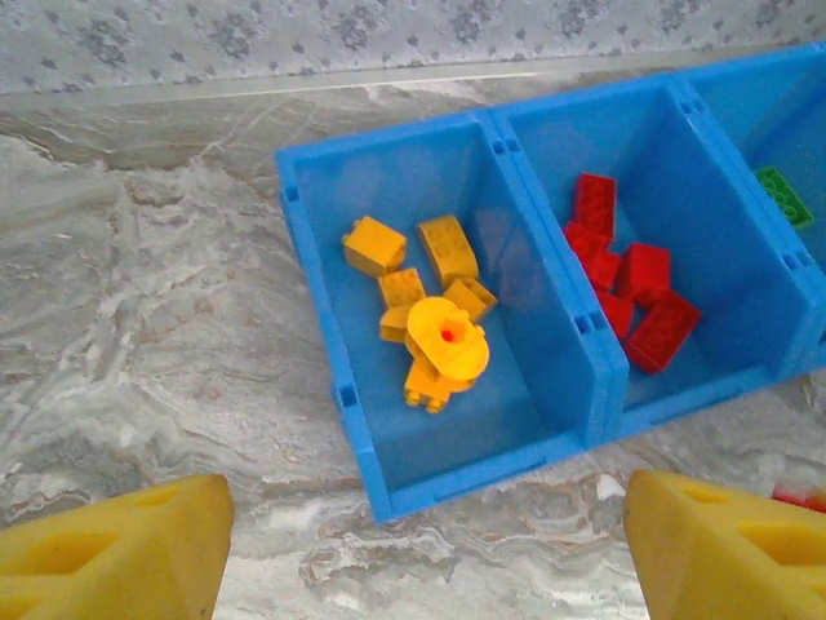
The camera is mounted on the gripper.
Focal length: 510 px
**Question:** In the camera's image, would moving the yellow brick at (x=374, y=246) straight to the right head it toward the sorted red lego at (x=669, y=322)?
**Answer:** yes

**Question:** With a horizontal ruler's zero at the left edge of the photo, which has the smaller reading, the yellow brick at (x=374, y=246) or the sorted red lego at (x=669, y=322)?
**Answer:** the yellow brick

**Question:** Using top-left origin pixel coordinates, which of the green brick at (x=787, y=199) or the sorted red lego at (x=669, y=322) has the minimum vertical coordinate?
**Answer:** the green brick

